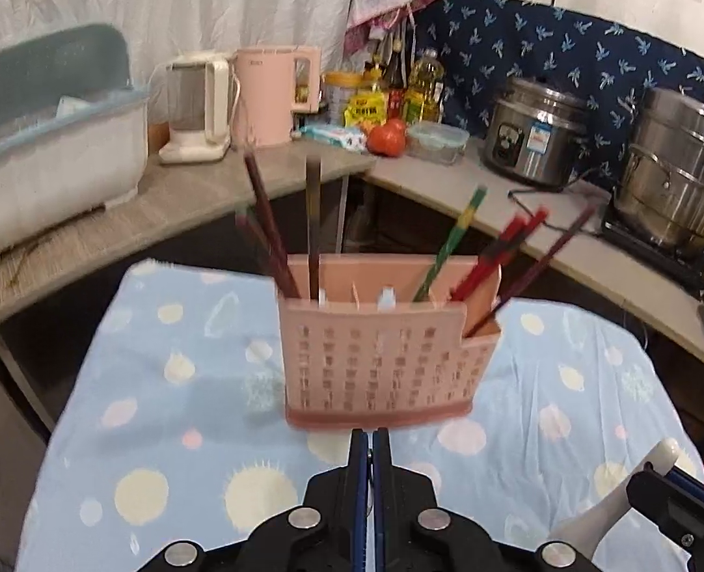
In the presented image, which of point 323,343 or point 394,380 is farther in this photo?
point 394,380

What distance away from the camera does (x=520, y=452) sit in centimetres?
34.1

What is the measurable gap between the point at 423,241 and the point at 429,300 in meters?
0.64

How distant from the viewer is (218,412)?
0.36 m

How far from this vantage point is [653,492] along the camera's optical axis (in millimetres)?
108

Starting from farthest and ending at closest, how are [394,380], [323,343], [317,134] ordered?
[317,134] → [394,380] → [323,343]

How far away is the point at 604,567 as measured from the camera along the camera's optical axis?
0.763 feet

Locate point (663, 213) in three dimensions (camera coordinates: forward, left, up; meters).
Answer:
(0.624, -0.623, 0.170)

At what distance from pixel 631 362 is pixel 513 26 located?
108.1cm

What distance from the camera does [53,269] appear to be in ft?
1.42

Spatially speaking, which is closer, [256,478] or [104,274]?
[256,478]

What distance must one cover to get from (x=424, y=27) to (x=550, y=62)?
1.533ft

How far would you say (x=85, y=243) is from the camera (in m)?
0.49

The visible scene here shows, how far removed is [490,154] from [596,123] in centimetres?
39.8

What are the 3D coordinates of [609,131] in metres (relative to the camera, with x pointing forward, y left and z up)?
(0.949, -0.748, 0.488)

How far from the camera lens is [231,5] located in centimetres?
78.5

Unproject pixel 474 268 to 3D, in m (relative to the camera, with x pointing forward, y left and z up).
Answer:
(0.272, -0.086, 0.013)

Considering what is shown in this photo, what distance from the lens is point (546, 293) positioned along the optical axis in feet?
2.37

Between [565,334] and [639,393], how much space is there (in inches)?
5.18

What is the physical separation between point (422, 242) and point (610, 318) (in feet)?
1.59

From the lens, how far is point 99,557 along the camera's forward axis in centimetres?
21.7

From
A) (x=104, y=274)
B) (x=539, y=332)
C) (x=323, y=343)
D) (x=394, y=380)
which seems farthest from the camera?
(x=104, y=274)

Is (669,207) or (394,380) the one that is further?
(669,207)
